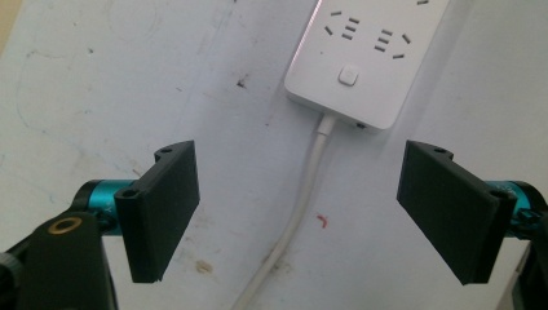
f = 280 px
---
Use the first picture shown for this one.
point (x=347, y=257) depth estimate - 228 mm
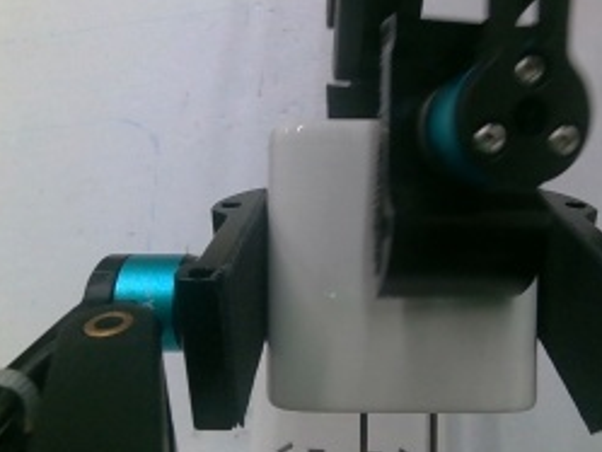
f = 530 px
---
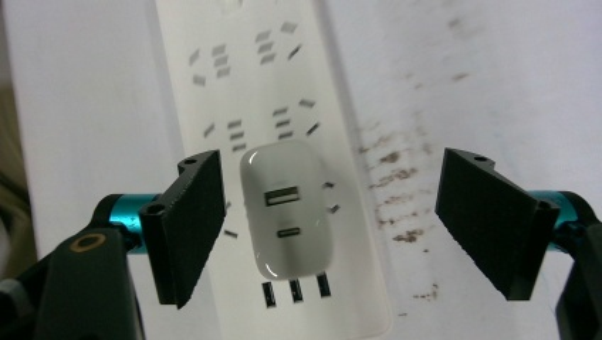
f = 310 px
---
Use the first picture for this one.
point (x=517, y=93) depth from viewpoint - 217 mm
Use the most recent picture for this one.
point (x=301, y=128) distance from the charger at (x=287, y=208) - 42 mm
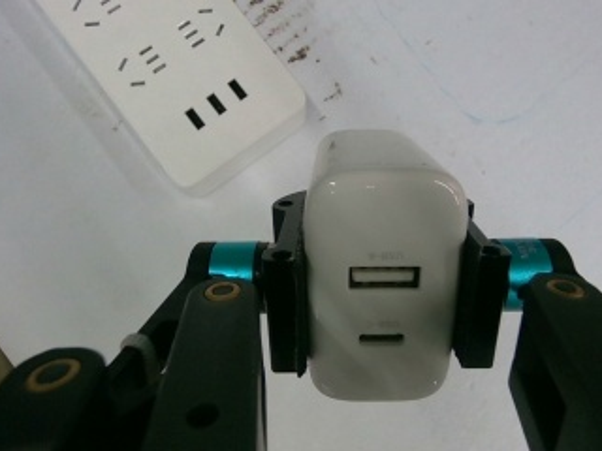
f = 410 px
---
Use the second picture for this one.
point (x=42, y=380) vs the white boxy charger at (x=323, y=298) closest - point (x=42, y=380)
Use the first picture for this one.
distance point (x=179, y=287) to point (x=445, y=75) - 287 mm
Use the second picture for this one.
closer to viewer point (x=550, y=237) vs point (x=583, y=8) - point (x=550, y=237)
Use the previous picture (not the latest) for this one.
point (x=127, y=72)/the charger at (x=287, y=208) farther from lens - point (x=127, y=72)
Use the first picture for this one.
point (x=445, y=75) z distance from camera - 224 mm
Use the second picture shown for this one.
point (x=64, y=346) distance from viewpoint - 70 mm
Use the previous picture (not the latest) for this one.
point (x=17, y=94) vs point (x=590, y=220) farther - point (x=17, y=94)
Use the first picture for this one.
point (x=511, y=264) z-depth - 212 mm
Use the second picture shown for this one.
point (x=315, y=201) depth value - 96 mm
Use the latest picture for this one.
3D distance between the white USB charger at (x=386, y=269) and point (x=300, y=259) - 18 mm
